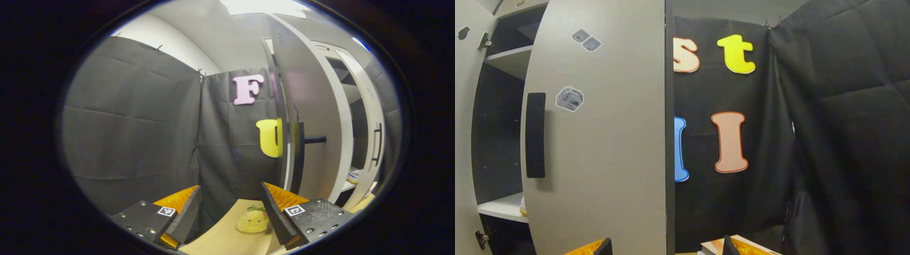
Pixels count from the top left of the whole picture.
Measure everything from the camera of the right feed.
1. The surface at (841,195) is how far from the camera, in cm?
approximately 60.1 cm
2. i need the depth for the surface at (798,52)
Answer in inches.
approximately 33.9 in
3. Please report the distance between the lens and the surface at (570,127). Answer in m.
approximately 0.323 m
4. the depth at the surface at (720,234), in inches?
approximately 36.1 in
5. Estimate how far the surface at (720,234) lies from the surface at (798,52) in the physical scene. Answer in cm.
approximately 103.4 cm
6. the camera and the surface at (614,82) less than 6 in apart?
nope
